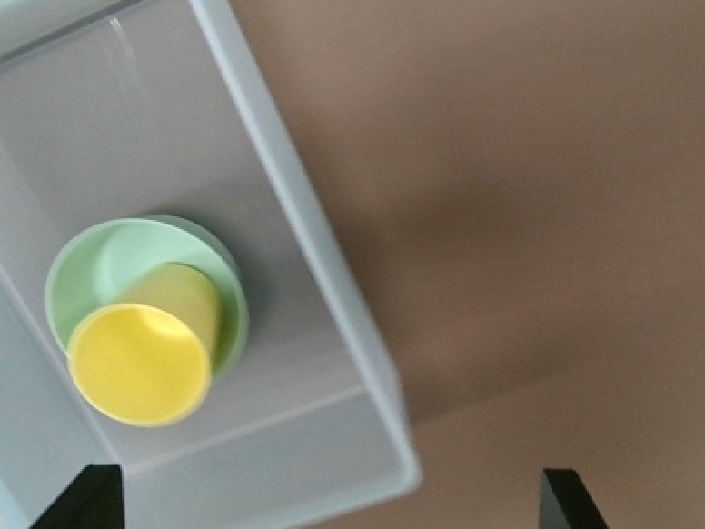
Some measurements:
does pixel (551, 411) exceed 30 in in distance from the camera no
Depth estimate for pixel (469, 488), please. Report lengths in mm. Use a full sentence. The camera sees pixel (469, 488) at a depth of 527 mm.
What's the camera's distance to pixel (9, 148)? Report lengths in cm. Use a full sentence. The depth of pixel (9, 148) is 44.4 cm.
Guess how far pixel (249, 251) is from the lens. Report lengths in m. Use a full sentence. The range from the camera to pixel (249, 251) is 0.464 m.
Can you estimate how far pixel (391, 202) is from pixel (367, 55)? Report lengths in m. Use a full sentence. The 3D distance between pixel (367, 55) and pixel (391, 202) comes to 0.093 m.
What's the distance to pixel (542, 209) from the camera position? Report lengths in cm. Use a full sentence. The depth of pixel (542, 209) is 44.4 cm.
